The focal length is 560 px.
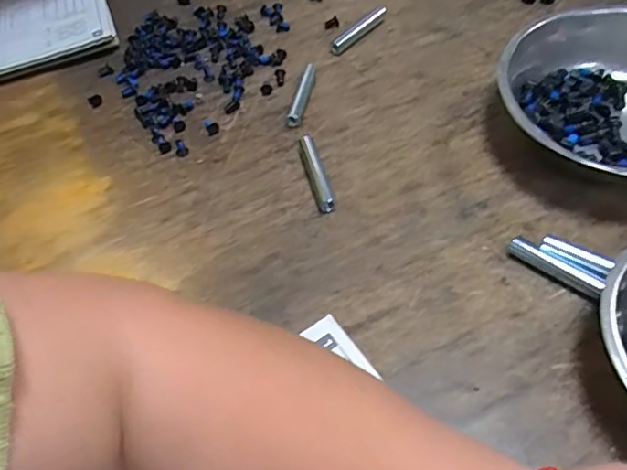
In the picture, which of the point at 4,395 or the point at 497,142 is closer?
the point at 4,395

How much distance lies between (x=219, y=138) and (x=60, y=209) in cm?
16.9

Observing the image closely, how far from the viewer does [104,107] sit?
2.032 ft

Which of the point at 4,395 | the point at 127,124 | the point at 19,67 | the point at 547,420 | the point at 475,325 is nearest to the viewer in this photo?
the point at 4,395

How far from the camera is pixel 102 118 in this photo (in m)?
0.609

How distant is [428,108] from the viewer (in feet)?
1.906

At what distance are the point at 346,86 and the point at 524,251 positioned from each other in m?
0.273

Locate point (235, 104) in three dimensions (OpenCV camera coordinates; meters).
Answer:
(-0.085, -0.142, 0.607)

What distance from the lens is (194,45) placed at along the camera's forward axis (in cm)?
67.4

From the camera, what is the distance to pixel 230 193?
530 mm

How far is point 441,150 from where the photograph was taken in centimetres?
54.1

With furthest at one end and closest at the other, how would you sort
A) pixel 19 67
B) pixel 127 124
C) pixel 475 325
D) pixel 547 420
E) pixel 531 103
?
pixel 19 67 > pixel 127 124 > pixel 531 103 > pixel 475 325 > pixel 547 420

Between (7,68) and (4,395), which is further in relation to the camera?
(7,68)

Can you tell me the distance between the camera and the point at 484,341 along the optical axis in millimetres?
418

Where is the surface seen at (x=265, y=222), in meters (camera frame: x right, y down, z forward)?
(-0.043, -0.011, 0.503)

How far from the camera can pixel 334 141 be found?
561 millimetres

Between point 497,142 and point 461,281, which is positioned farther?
point 497,142

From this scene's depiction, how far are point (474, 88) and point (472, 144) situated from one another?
0.284 feet

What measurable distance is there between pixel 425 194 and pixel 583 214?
13.6 cm

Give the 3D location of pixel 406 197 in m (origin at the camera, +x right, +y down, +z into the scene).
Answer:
(0.085, -0.035, 0.510)

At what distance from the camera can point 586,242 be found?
0.463 m

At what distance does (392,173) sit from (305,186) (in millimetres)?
83

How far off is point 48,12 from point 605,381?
0.744 metres
